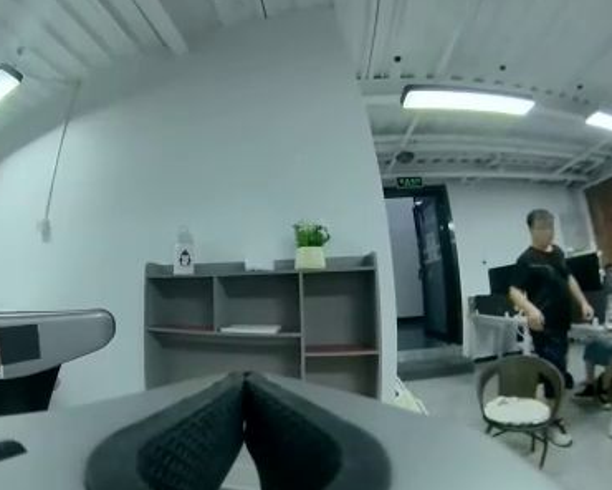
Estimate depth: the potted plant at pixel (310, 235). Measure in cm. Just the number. 86.9
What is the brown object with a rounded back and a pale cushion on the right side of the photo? It is a chair.
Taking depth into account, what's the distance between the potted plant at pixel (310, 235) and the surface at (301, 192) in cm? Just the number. 25.6
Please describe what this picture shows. The picture shows an indoor workspace viewed past dark gripper fingers, with a grey shelving unit against a pale wall, a doorway, and a person in dark clothing standing near desks on the right.
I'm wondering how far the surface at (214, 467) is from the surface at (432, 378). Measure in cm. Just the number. 389.7
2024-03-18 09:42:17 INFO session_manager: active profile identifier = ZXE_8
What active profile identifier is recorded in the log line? The recorded active profile identifier is ZXE_8.
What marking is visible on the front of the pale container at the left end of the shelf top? The container bears a dark, penguin-like figure on its front.
